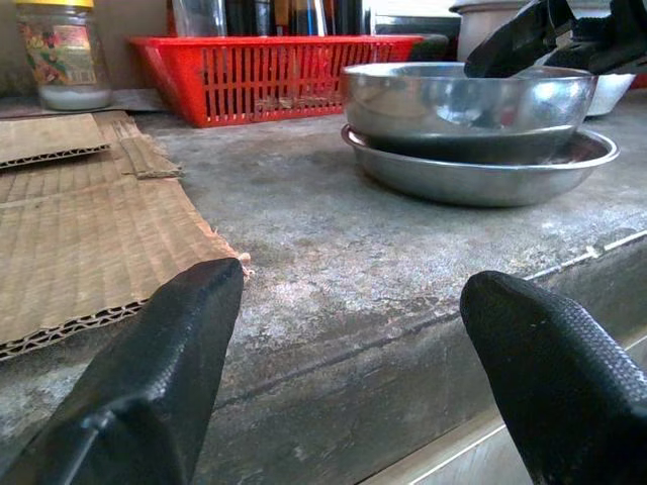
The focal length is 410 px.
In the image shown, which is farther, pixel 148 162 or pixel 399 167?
pixel 148 162

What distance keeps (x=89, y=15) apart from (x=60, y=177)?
1.000ft

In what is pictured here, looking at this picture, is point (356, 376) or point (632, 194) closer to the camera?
point (356, 376)

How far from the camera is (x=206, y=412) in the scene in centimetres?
7.6

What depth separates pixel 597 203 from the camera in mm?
238

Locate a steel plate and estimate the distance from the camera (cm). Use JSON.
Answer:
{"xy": [484, 176], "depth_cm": 20.1}

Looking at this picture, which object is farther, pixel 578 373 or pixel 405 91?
pixel 405 91

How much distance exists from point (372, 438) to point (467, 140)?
0.152 meters

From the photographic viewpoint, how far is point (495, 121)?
8.10 inches

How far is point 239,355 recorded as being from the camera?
0.408ft

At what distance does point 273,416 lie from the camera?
123mm

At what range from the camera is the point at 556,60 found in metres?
0.256

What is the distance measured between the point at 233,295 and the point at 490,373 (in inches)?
2.38

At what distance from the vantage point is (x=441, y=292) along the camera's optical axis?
0.508 feet

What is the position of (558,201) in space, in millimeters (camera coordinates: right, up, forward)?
(135, 24, 240)

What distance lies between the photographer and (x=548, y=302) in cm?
7.5

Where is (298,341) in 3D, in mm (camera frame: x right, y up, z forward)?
(-9, -32, 131)

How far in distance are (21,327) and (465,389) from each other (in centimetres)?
16.3
